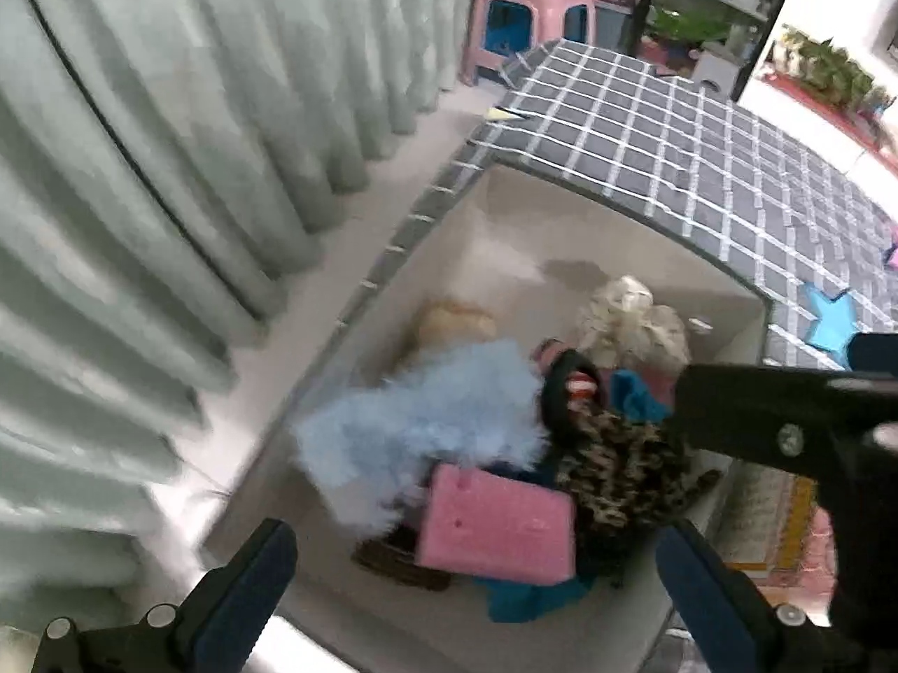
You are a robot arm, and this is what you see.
> From this photo, how wide is the pink sponge? Report lengths in m. Format: JSON
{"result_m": 0.047}
> Which is at a greater distance from the camera, the grey checked cloth or the pink sponge? Format: JSON
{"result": "grey checked cloth"}
> How far from the pink sponge at pixel column 488, row 525 is the white storage box at pixel column 523, row 247? Report lengths in m. Format: JSON
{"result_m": 0.221}
